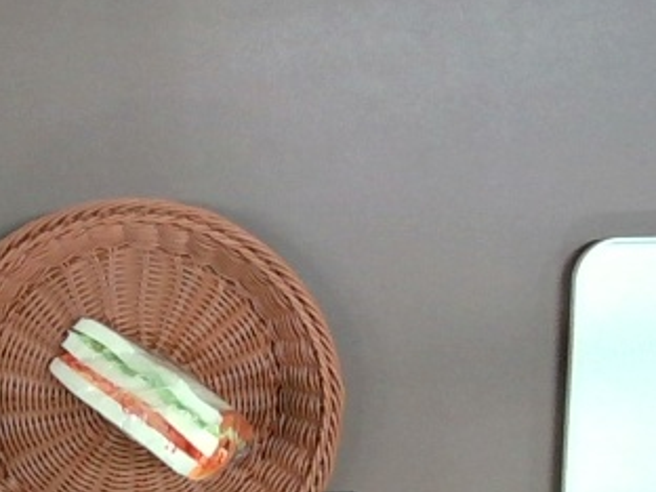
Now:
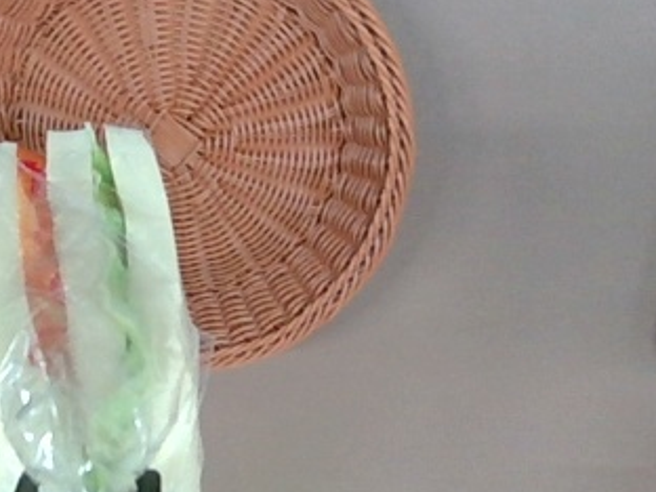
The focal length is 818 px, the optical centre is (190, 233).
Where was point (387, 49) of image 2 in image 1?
[315, 313]
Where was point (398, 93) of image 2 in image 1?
[326, 348]
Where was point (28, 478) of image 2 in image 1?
moved
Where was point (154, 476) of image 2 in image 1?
moved
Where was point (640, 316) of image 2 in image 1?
out of view
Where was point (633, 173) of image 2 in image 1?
[511, 394]
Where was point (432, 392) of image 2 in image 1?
out of view
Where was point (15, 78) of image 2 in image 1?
out of view
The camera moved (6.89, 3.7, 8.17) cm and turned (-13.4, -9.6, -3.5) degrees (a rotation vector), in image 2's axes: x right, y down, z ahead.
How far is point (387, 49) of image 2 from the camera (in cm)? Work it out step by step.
Match in image 1: (315, 313)
Lens distortion: small
Without the rotation = (315, 313) rotated by (13.4, 9.6, 3.5) degrees = (462, 132)
Parallax in y = 132 - 49 = 83 px
Pixels from centre = 132 - 233 = -101 px
Depth = (focal length · move down - pixels from centre · move ahead) / parallax = (818 · 3.7 - (-101) · 8.17) / 83 = (3026.6 - (-825.17)) / 83 = 3851.77 / 83 = 46.4 cm
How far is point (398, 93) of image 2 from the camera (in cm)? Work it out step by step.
Match in image 1: (326, 348)
Lens distortion: small
Without the rotation = (326, 348) rotated by (13.4, 9.6, 3.5) degrees = (470, 169)
Parallax in y = 169 - 93 = 76 px
Pixels from centre = 169 - 233 = -64 px
Depth = (focal length · move down - pixels from centre · move ahead) / parallax = (818 · 3.7 - (-64) · 8.17) / 76 = (3026.6 - (-522.88)) / 76 = 3549.48 / 76 = 46.7 cm
